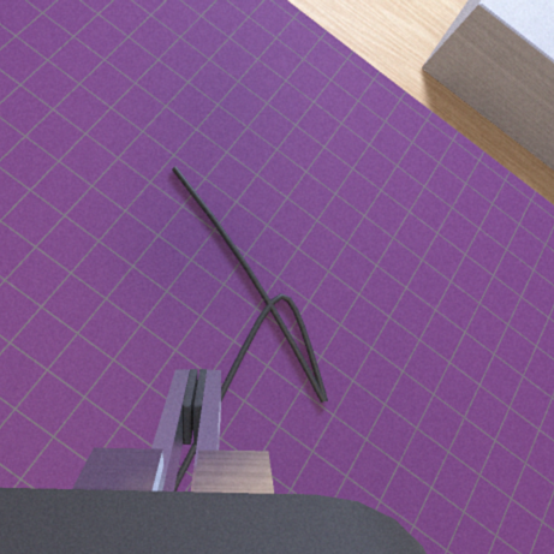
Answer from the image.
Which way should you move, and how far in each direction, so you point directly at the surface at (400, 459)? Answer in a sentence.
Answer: The horizontal and vertical correction to target the surface at (400, 459) is 11.1 cm right and 9.3 cm down.
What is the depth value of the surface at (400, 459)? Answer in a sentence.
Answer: The range from the camera to the surface at (400, 459) is 27.0 cm.
